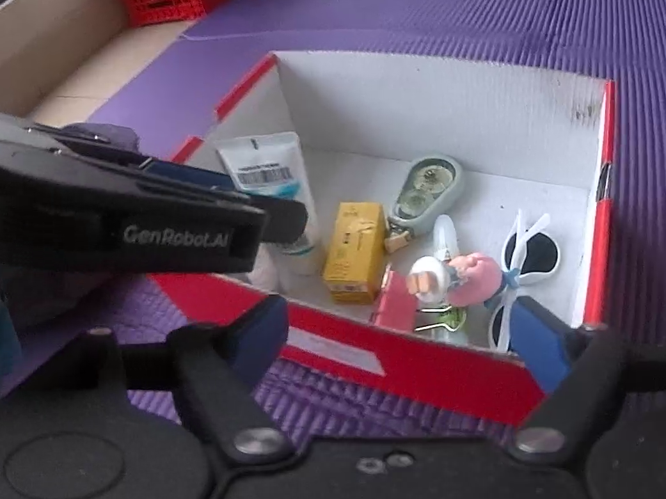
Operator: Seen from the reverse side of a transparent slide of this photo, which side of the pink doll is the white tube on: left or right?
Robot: Right
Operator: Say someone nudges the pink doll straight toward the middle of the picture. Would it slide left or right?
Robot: Left
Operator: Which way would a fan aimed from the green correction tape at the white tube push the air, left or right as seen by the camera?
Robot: Left
